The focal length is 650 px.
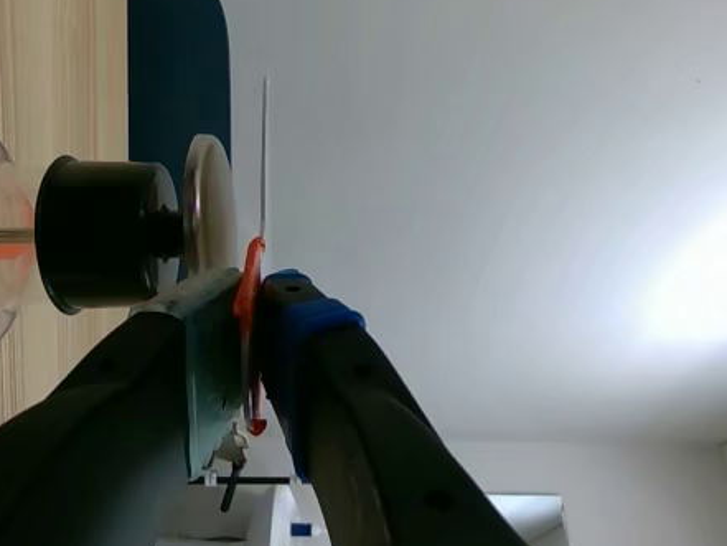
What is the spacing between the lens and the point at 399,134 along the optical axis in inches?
51.74

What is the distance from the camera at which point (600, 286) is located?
68.98 inches

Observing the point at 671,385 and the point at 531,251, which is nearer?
the point at 531,251

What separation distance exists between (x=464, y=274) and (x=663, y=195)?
0.500m

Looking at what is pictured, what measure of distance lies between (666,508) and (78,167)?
9.555 ft

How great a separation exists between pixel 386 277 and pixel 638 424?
141.6cm

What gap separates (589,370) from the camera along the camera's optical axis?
2.167m

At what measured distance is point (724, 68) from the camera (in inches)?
47.21

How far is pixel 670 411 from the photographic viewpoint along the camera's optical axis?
2.435m

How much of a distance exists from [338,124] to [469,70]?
0.271 meters

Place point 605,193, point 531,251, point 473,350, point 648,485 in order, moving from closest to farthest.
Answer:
point 605,193
point 531,251
point 473,350
point 648,485

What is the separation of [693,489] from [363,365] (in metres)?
2.981

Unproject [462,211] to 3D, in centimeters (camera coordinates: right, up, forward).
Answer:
(22.5, 14.0, 150.6)

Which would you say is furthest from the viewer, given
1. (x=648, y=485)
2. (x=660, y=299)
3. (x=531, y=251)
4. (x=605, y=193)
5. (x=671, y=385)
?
(x=648, y=485)

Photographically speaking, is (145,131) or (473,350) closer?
(145,131)

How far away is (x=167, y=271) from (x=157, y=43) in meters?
0.475

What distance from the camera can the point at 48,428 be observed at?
0.237ft

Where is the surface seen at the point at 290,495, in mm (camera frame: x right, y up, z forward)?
(-272, -829, 2375)

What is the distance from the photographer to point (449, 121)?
128.9 cm

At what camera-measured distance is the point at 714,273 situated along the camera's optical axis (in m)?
1.702

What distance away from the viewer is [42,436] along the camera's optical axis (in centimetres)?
7.0

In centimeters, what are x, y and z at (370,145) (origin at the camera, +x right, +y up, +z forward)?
(1.2, 26.2, 133.8)
